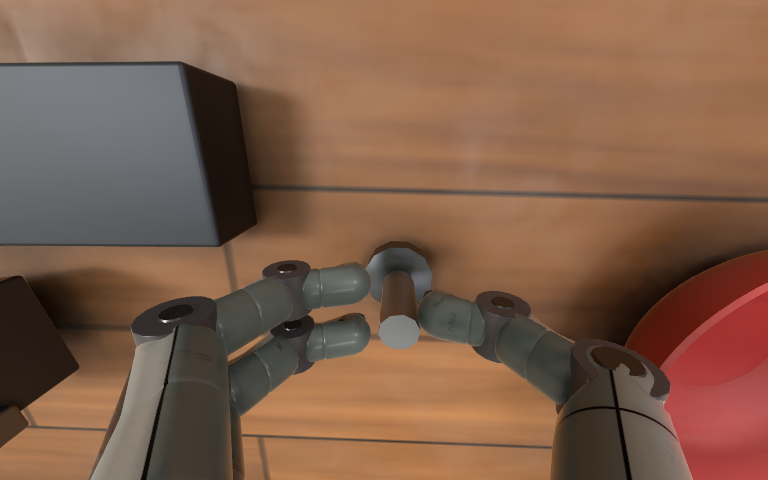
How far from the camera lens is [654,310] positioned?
0.452 ft

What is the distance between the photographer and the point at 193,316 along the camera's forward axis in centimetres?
6.9

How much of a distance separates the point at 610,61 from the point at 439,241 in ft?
0.355

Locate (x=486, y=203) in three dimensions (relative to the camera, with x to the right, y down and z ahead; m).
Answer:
(0.053, -0.019, 0.143)

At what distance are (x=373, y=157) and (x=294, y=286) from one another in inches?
2.99

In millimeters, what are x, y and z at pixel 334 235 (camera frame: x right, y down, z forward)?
(-27, -2, 151)

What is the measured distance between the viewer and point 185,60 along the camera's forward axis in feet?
0.412

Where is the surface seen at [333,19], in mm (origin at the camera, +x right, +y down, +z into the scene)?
(-22, -94, 119)

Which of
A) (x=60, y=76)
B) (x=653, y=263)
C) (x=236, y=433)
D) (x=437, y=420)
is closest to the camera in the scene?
(x=236, y=433)

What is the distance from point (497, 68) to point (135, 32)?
0.525 ft

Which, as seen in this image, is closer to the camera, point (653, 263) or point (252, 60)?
point (252, 60)

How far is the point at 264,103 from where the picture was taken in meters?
0.131

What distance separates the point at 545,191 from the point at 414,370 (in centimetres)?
13.1

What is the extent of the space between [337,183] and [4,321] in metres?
0.169

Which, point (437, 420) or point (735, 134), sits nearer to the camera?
point (735, 134)

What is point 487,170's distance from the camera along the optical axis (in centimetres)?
13.8

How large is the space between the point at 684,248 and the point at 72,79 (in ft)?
0.916

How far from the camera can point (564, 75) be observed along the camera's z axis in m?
0.124

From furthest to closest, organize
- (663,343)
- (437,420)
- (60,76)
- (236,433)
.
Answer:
1. (437,420)
2. (663,343)
3. (60,76)
4. (236,433)

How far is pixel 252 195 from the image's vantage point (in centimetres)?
14.3

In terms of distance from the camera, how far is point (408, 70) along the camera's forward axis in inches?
4.91

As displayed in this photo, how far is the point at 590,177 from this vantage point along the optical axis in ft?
0.452

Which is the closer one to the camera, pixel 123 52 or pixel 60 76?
pixel 60 76
